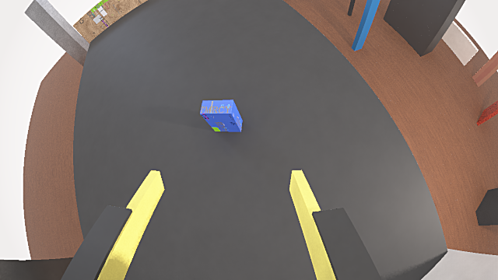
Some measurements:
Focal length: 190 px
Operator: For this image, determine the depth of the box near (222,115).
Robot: approx. 14 in
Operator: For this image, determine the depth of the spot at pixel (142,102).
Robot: approx. 21 in
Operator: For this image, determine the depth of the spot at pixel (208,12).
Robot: approx. 25 in
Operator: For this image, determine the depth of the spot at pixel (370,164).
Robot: approx. 15 in
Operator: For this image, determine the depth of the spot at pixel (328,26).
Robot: approx. 61 in
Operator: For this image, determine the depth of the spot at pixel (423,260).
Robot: approx. 10 in
